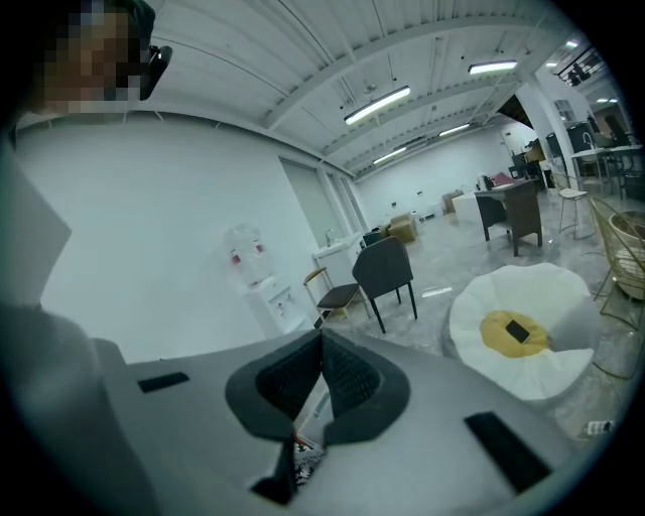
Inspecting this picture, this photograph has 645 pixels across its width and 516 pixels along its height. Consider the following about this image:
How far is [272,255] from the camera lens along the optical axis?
4.886ft

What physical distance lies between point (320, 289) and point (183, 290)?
149.2 centimetres

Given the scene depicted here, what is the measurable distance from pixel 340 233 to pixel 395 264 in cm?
250.8

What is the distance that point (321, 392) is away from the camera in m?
0.858

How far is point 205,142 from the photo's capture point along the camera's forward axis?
3.591 feet

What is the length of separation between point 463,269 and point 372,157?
4.130m

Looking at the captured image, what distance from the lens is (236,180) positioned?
1.343 meters

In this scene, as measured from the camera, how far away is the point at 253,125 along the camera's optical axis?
4.781ft

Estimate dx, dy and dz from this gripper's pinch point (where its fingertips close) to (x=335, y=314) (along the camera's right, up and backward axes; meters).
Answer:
(0.174, -0.693, -1.748)

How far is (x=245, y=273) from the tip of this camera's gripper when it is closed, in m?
1.111

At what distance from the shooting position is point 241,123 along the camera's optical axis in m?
1.331

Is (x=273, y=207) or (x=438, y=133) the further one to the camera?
(x=438, y=133)

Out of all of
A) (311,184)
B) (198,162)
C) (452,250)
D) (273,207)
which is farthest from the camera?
(311,184)

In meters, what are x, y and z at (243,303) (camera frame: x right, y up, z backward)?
(-0.618, -0.377, -1.097)

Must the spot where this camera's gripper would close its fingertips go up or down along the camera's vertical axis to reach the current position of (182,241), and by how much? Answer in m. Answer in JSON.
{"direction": "up", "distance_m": 0.156}

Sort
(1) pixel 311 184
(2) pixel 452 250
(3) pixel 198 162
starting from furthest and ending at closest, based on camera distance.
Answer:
(1) pixel 311 184 > (2) pixel 452 250 > (3) pixel 198 162

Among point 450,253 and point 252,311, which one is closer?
point 252,311

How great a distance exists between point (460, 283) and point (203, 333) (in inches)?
88.51

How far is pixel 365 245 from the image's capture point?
2.566 metres

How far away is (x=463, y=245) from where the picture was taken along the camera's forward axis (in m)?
1.872

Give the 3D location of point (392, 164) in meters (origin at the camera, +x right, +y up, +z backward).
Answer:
(2.311, 2.990, -4.294)

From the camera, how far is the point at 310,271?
188.8 centimetres

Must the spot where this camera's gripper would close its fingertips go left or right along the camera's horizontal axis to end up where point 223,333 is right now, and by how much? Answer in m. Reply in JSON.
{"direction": "left", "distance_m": 0.687}

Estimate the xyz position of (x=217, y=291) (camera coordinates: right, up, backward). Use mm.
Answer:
(-756, -258, -961)

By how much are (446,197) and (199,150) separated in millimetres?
5805

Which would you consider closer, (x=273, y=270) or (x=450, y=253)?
(x=273, y=270)

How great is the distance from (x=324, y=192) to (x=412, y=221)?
7.723 ft
